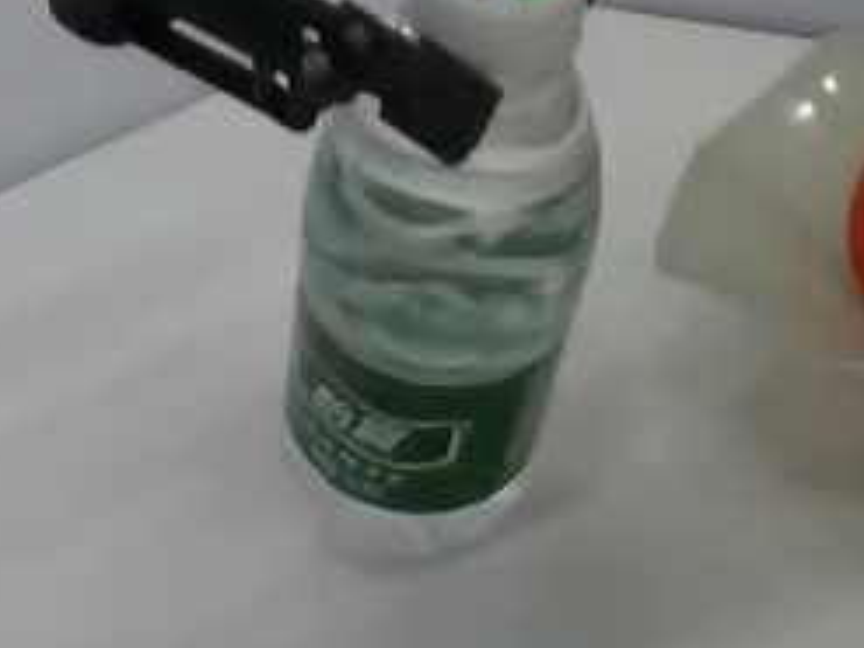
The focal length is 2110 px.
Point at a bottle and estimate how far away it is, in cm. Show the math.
Pixel: (442, 281)
Opposite edges: (309, 196), (589, 258)
Apparent size = √((589 − 309)² + (258 − 196)²) = 287 px
True size ≈ 5.7 cm
Distance from the camera = focal length × true size ÷ apparent size = 2110 × 5.7 ÷ 287 = 41.9 cm
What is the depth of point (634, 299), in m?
0.60
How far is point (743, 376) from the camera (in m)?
0.54
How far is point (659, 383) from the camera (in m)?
0.55
